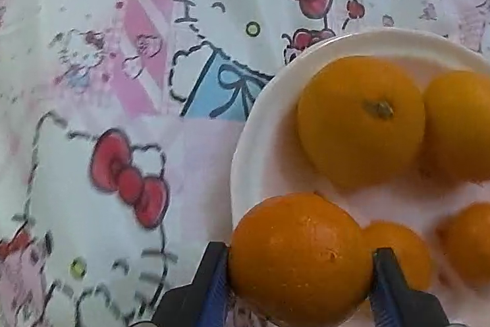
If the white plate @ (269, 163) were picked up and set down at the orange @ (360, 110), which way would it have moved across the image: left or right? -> right
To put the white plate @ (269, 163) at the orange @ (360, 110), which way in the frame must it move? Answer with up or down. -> up
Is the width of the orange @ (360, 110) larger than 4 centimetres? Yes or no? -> yes
